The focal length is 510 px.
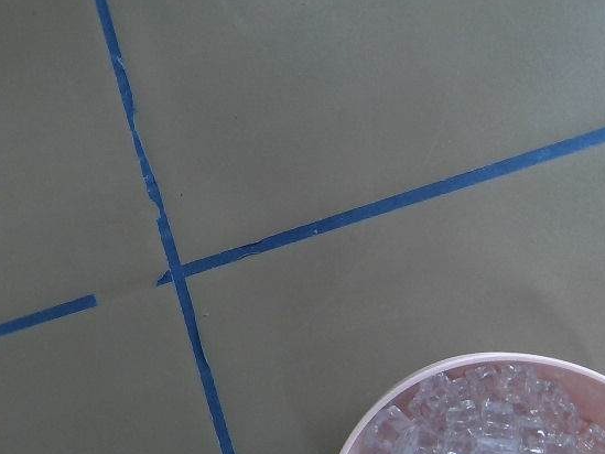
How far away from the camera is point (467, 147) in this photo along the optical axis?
36.9 centimetres

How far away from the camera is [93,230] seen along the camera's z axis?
0.410 m

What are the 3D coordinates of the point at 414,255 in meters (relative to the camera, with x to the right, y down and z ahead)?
(0.082, 0.020, 0.373)

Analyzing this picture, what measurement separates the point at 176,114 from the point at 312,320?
0.193 metres

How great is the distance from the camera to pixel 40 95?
1.375ft

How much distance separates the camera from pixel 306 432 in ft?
1.257

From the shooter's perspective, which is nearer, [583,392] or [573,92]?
[583,392]

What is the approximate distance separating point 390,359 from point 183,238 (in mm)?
182

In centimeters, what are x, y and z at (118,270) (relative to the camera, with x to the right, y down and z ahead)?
(-14.8, 3.5, 40.7)

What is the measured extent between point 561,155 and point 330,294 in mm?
191

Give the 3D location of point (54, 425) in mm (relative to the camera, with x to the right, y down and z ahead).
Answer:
(-202, 162, 413)

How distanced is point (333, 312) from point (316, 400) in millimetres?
67

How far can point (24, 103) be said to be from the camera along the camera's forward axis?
0.421 m

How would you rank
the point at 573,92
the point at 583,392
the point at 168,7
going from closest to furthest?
the point at 583,392 < the point at 573,92 < the point at 168,7

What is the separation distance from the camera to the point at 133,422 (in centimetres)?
40.3

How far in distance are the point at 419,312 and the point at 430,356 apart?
0.106 feet

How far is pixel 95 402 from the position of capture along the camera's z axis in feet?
1.339

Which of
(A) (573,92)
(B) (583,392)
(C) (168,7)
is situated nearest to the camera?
(B) (583,392)

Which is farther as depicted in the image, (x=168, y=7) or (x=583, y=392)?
(x=168, y=7)

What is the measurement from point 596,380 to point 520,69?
21.5 cm

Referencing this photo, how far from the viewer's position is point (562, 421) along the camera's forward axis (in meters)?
0.321

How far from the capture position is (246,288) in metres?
0.391
